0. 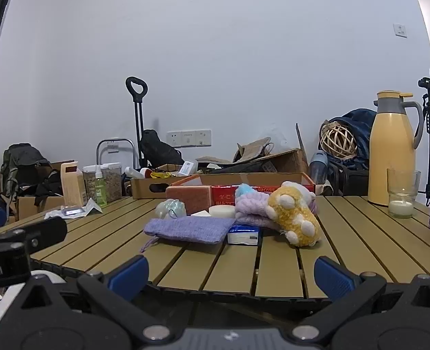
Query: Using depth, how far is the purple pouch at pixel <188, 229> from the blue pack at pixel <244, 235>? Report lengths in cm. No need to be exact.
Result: The direct distance between the purple pouch at pixel <188, 229> and the blue pack at pixel <244, 235> works out to 9 centimeters.
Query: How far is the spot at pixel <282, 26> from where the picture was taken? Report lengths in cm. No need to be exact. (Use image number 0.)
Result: The distance from the camera to the spot at pixel <282, 26> comes out to 120 centimeters.
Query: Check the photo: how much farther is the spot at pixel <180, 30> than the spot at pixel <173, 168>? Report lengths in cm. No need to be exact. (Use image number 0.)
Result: The spot at pixel <180, 30> is more remote from the camera than the spot at pixel <173, 168> by 23 centimeters.
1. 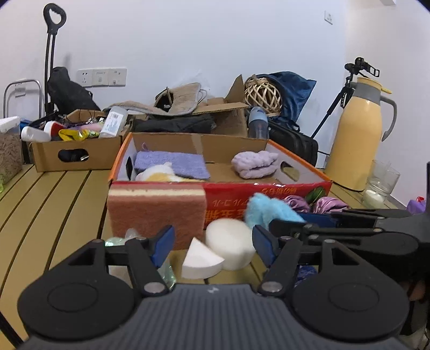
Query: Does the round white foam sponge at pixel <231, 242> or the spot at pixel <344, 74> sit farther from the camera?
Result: Between the round white foam sponge at pixel <231, 242> and the spot at pixel <344, 74>, the greater distance from the camera belongs to the spot at pixel <344, 74>.
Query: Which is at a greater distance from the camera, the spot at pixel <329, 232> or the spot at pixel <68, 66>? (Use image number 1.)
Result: Measured from the camera, the farther of the spot at pixel <329, 232> and the spot at pixel <68, 66> is the spot at pixel <68, 66>.
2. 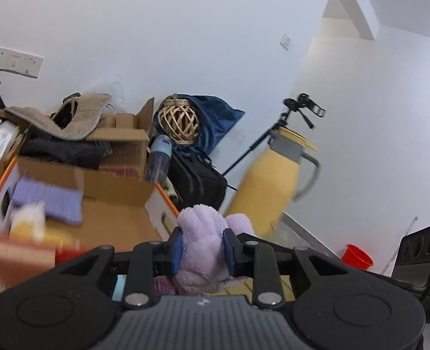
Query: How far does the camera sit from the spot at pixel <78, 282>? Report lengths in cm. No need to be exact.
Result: The spot at pixel <78, 282> appears at a camera distance of 6 centimeters.
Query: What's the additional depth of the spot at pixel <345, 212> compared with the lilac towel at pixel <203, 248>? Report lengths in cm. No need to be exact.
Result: The difference in camera distance, the spot at pixel <345, 212> minus the lilac towel at pixel <203, 248>, is 174 centimeters.
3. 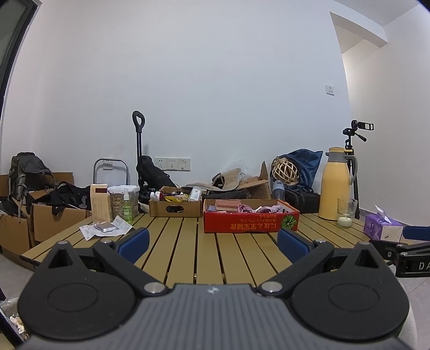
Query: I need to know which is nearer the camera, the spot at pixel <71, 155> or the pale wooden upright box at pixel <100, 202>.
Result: In the comparison between the spot at pixel <71, 155> and the pale wooden upright box at pixel <100, 202>, the closer to the camera is the pale wooden upright box at pixel <100, 202>.
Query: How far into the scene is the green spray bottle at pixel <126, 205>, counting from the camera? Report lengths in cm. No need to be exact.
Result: Along the camera's viewing axis, the green spray bottle at pixel <126, 205> is 69 centimeters out.
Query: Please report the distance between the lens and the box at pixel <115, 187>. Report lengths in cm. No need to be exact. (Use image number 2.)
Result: The camera is separated from the box at pixel <115, 187> by 45 centimeters.
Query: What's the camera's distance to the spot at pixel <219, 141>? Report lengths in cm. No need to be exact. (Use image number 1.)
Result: Seen from the camera, the spot at pixel <219, 141> lies at a depth of 44 centimeters.
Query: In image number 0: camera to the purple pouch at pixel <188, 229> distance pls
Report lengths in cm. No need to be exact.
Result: Looking through the camera, the purple pouch at pixel <188, 229> is about 38 centimeters away.
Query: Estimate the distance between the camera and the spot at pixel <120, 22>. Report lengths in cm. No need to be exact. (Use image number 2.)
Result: Measured from the camera, the spot at pixel <120, 22> is 72 centimeters away.
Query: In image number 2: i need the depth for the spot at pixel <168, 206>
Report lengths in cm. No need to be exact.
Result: The scene depth at the spot at pixel <168, 206> is 44 centimeters.
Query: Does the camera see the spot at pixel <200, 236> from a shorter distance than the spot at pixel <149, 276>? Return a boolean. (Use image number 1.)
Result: false
